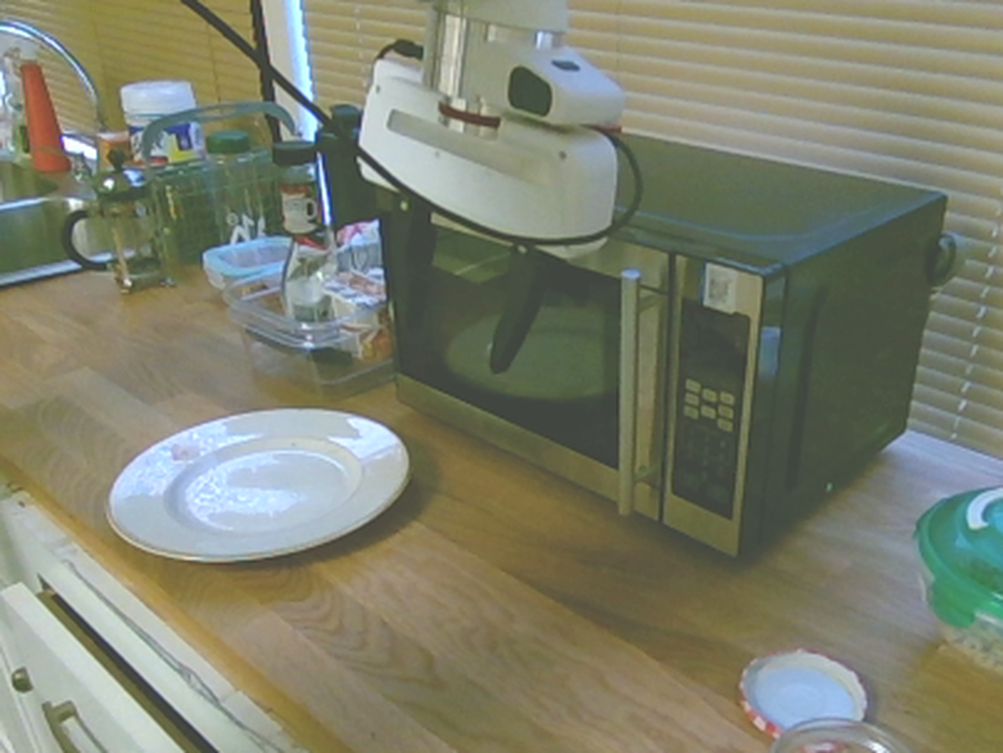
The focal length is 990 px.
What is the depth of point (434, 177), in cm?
64.4
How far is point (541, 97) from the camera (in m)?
0.559
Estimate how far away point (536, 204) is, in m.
0.601
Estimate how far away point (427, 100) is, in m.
0.629
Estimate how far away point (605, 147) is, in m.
0.587
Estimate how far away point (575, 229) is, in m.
0.586
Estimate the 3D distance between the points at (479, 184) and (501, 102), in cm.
6.2
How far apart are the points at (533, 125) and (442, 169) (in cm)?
9.0
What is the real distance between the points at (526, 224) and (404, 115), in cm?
12.1
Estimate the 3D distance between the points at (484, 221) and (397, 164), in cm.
8.2
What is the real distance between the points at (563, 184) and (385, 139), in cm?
15.4
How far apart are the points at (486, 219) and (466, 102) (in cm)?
7.0
